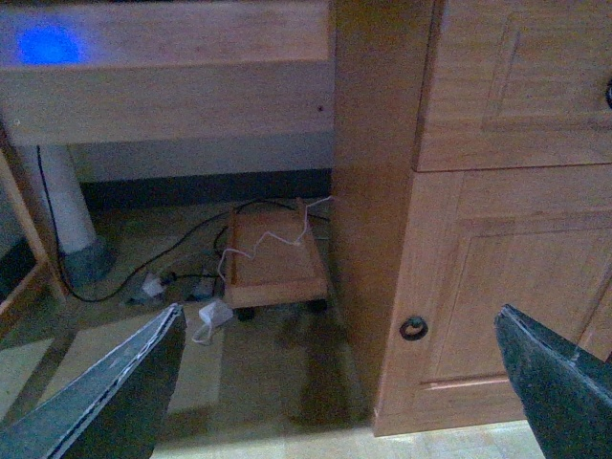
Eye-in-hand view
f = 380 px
In the wrist camera image, the vertical offset of the drawer seen at (519, 72) from the gripper's pointing line is 0.022 m up.
The side-to-side move that centers the gripper on the drawer seen at (519, 72) is 0.201 m to the right.
